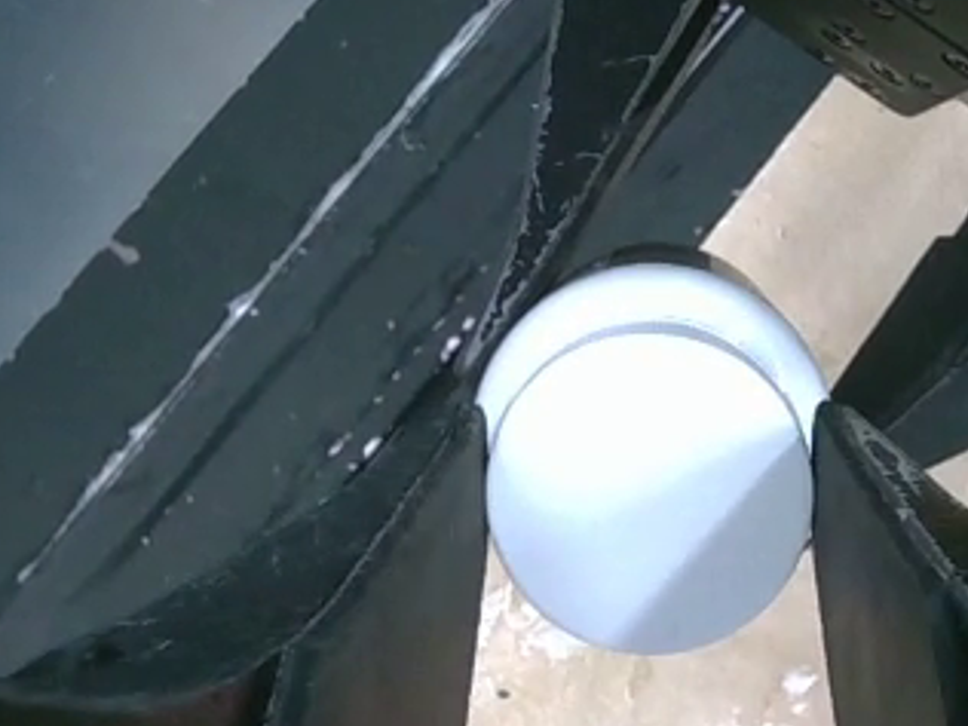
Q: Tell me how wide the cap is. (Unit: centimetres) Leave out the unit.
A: 3.7
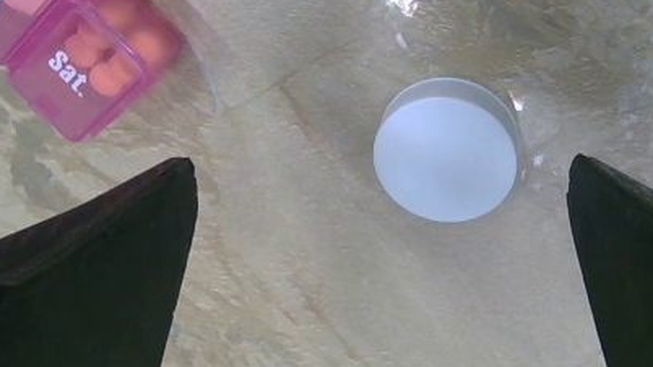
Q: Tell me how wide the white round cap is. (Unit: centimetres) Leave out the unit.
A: 3.9
